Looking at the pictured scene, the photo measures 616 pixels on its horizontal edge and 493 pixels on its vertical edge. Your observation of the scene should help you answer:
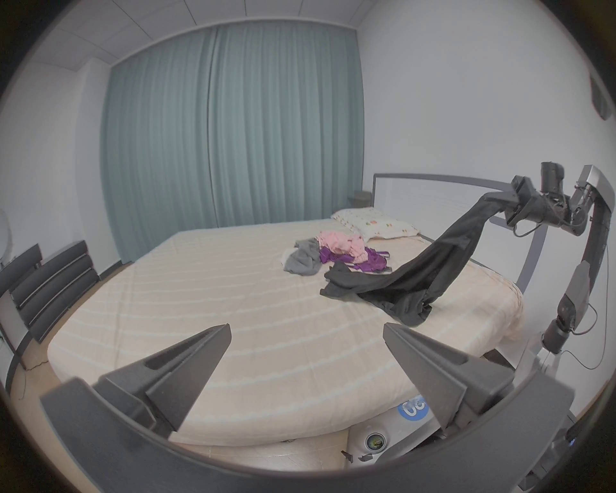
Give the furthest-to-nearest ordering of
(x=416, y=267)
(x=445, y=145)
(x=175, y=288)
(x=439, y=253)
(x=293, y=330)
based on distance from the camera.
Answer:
(x=445, y=145), (x=175, y=288), (x=293, y=330), (x=416, y=267), (x=439, y=253)

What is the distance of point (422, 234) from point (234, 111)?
2040 mm

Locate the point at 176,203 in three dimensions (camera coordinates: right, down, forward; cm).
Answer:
(-146.1, -47.7, 152.7)

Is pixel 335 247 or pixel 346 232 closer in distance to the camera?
pixel 335 247

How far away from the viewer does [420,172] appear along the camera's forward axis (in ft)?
3.29

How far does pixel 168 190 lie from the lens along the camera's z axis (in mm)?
1457

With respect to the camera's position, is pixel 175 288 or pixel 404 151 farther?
pixel 404 151

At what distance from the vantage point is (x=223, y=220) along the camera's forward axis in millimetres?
1709

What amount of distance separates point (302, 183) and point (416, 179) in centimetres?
111.9

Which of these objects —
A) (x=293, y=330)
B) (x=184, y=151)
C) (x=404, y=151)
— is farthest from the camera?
(x=184, y=151)

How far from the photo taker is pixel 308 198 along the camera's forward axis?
181.7cm

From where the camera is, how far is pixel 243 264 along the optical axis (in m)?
0.77

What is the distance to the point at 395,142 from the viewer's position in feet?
3.92

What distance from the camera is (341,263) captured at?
69.2 cm

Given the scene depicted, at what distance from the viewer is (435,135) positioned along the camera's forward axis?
79.0 centimetres

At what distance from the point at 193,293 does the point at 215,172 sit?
1.45 metres

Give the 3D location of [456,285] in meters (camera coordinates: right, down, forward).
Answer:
(0.622, 0.163, 0.538)

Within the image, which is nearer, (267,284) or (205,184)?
(267,284)

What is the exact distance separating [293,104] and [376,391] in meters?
2.14

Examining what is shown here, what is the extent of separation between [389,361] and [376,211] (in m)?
1.35

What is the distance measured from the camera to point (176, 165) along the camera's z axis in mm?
1386

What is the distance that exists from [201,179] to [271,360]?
1840 mm

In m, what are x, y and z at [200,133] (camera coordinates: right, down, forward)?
(-1.100, -1.162, 1.326)
